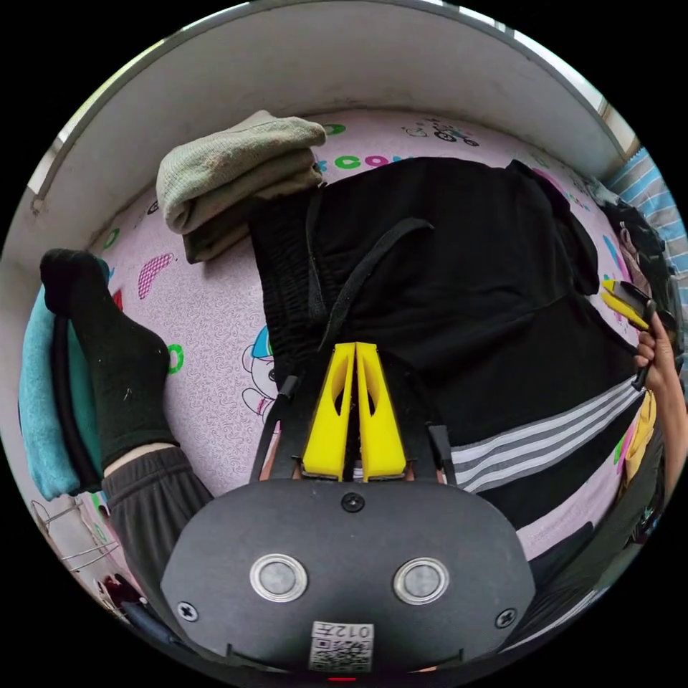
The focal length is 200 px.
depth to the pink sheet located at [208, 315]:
21.0 centimetres.
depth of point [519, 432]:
16.4 centimetres.
